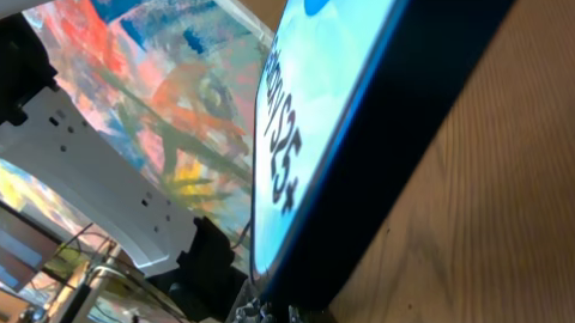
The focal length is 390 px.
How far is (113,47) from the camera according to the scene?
964mm

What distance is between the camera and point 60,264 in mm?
1907

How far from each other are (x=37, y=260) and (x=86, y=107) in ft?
3.065

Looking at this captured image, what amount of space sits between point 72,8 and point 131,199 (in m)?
0.791

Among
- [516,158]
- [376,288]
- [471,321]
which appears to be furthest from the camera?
[376,288]

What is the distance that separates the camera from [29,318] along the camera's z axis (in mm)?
2215

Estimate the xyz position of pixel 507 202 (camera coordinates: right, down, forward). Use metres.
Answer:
(0.182, 0.035, 0.331)

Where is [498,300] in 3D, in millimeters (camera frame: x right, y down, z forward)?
(153, 101, 286)

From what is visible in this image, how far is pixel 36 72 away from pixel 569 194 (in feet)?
1.381

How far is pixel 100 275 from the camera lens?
143.2cm

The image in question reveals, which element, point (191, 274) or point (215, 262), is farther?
point (215, 262)

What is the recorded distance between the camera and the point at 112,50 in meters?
0.971

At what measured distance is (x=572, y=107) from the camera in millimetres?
340

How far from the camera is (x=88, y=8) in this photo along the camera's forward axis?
2.963 ft

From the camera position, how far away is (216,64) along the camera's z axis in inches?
36.28

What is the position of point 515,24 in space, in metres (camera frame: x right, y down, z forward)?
(0.266, -0.161, 0.468)

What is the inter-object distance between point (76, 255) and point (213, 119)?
1164mm

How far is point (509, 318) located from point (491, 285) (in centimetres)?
2.9

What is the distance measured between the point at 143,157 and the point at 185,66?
42.7 cm

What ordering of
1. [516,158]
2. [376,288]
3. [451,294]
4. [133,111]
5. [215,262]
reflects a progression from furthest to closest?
1. [133,111]
2. [215,262]
3. [376,288]
4. [516,158]
5. [451,294]

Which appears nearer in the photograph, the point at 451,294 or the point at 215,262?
the point at 451,294

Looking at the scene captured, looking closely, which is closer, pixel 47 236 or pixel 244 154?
pixel 244 154

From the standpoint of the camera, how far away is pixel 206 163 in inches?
46.89
